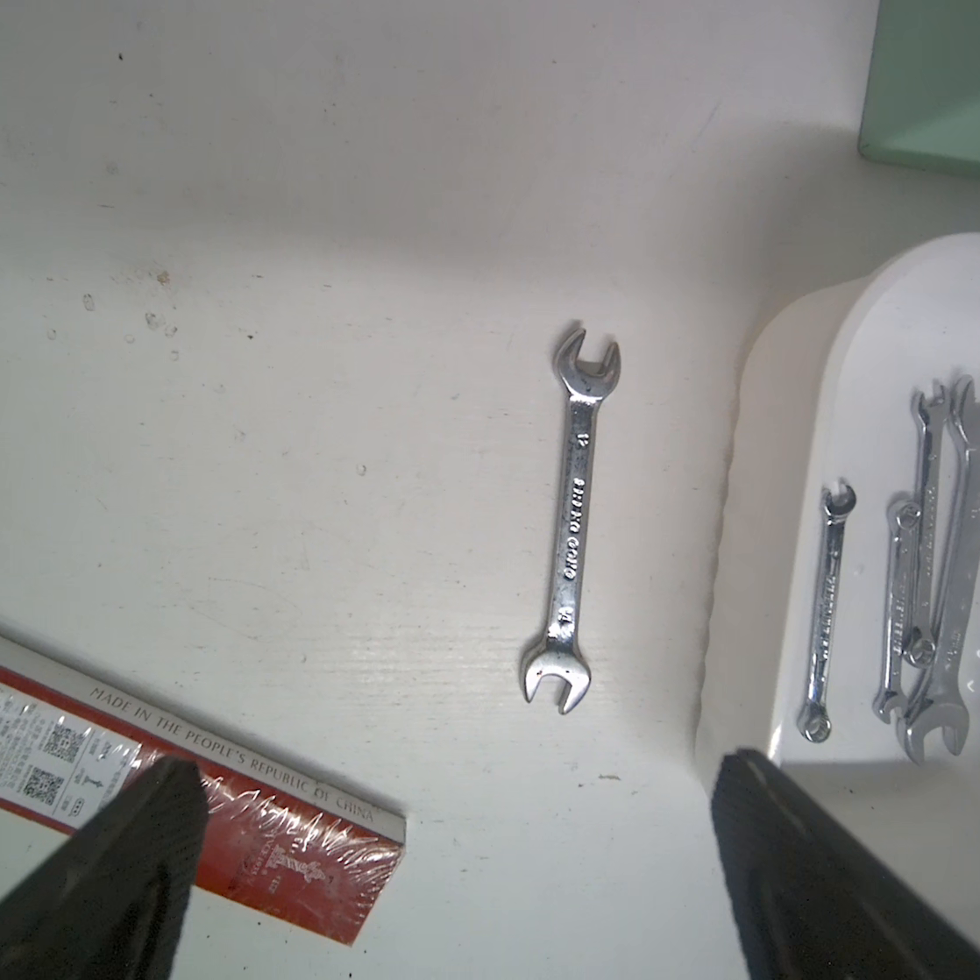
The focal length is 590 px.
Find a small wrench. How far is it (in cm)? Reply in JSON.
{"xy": [903, 510], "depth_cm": 26.3}
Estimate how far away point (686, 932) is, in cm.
28.4
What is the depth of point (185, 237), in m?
0.215
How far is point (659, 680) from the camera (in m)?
0.263
